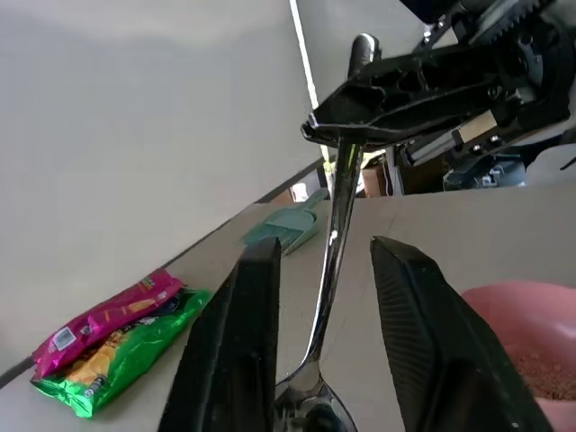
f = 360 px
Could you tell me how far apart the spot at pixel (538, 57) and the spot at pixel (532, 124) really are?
2.3 cm.
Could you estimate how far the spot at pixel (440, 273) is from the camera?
7.5 cm.
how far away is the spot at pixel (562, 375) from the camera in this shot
26.5 cm.
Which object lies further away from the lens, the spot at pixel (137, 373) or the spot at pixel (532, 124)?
The spot at pixel (137, 373).
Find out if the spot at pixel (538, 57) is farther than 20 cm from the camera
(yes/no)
No.
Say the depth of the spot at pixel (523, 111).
12.7 cm.
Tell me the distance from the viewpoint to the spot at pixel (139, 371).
41.4 cm.
